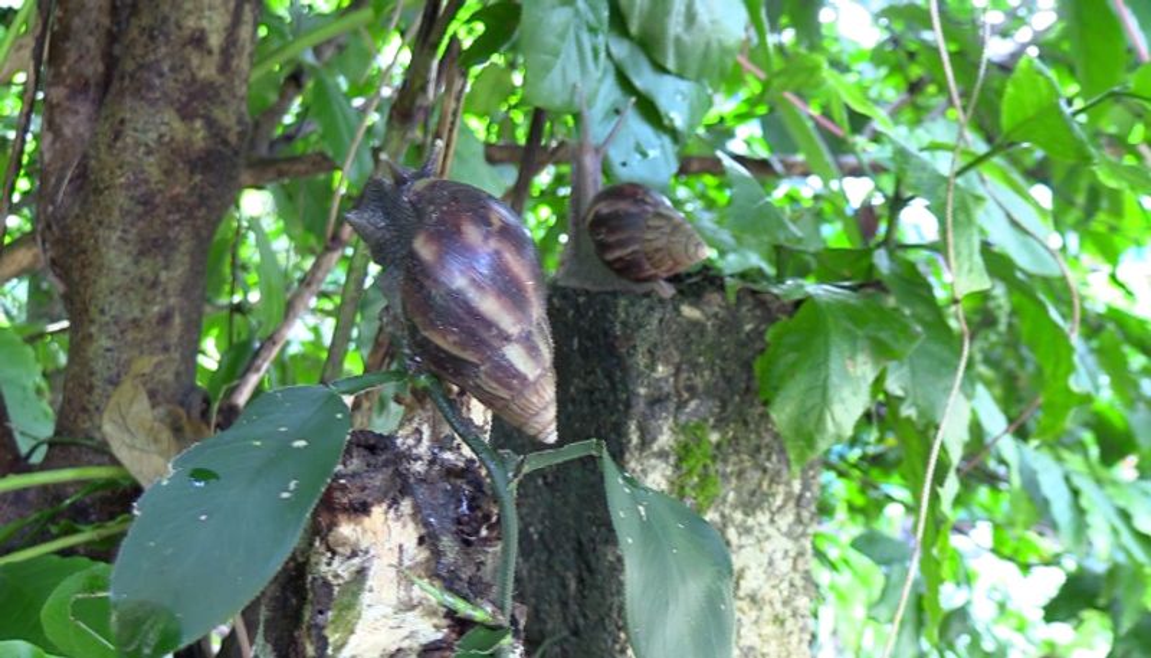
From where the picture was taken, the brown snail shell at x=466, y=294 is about 50.6 centimeters away.
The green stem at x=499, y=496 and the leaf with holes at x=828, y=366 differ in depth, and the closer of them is the green stem.
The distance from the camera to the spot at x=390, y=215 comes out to 54.1 centimeters.
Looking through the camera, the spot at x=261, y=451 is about 48.3 centimeters away.
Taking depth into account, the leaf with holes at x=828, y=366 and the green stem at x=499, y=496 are 21.0 centimeters apart.
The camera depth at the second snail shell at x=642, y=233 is 65.9 centimeters.
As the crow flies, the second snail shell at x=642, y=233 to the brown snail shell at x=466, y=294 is 16.7 centimeters.
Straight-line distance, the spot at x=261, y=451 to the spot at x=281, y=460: 0.9 centimeters.
